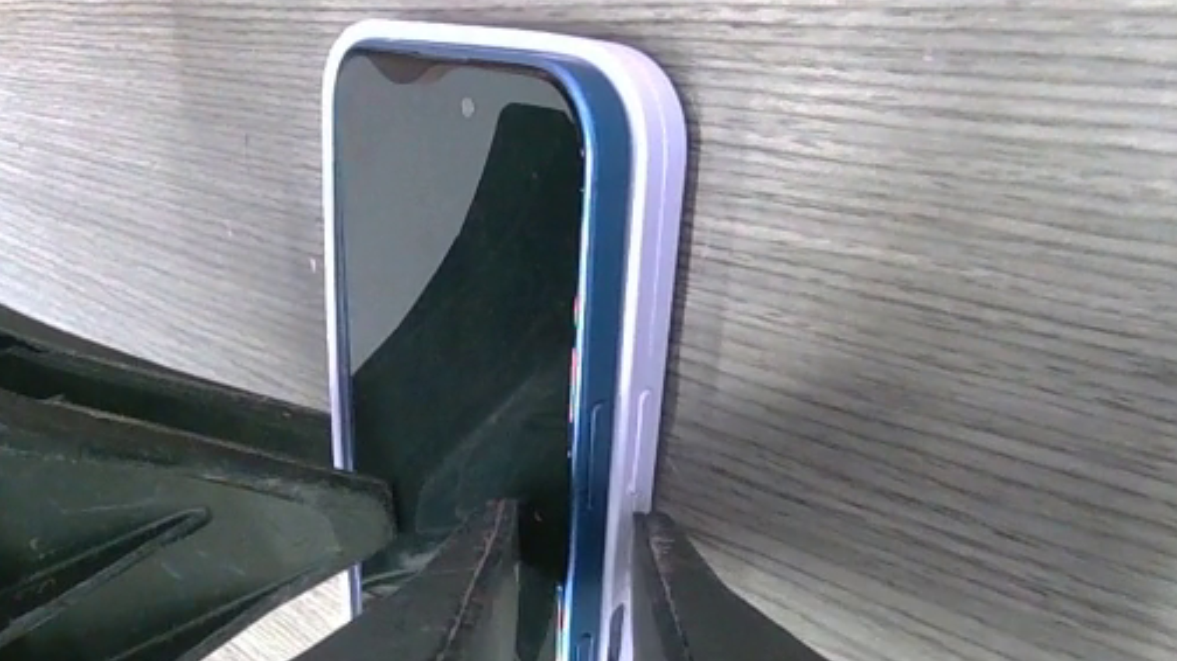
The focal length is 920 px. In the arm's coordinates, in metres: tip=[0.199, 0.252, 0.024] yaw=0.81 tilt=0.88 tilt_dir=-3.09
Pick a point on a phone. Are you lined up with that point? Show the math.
Phone: pixel (505, 164)
Going straight down, the gripper lands at: (572, 532)
Error right in the image ≈ -0.008 m
Error up in the image ≈ 0.057 m
Image right, in the arm's axes = (cos(yaw), sin(yaw)) = (cos(0.81), sin(0.81)) = (0.689, 0.724)
Image up, in the arm's axes = (-sin(yaw), cos(yaw)) = (-0.724, 0.689)
Move = error right · image right + error up · image up = -0.008 · (0.689, 0.724) + 0.057 · (-0.724, 0.689) = (-0.047, 0.033) m
New position = tip + move = (0.199, 0.252) + (-0.047, 0.033) = (0.152, 0.285) m
Distance to move = √((-0.047)² + 0.033²) = 0.057 m
Lined up (within 0.02 m)? 0.057 ≥ 0.02, so no
